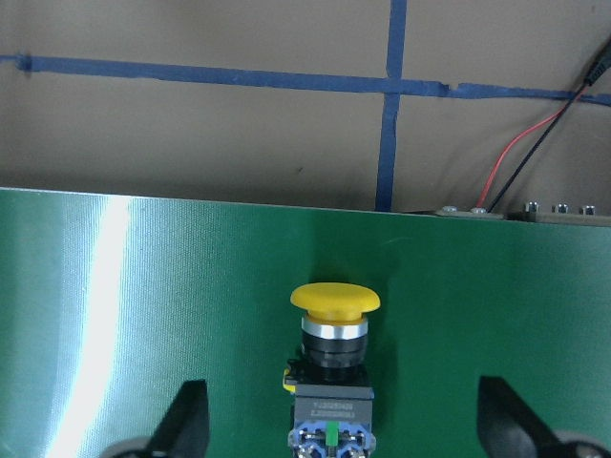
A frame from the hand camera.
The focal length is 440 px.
<question>What depth does the camera see point (431, 97) at?</question>
<answer>About 282 mm.</answer>
<question>Say how much deeper point (547, 38) sits than point (161, 279).</question>
<answer>65 mm farther.</answer>
<question>Depth of point (223, 279) from the viewer?</question>
<answer>Roughly 217 mm from the viewpoint.</answer>
<question>Which has the larger distance to the camera, point (159, 43) or point (57, 272)?</question>
<answer>Point (159, 43).</answer>
<question>Depth reading at point (270, 426)?</question>
<answer>It's about 216 mm away.</answer>
<question>Point (161, 279) from point (159, 43), distance?</question>
<answer>Straight line: 158 mm.</answer>
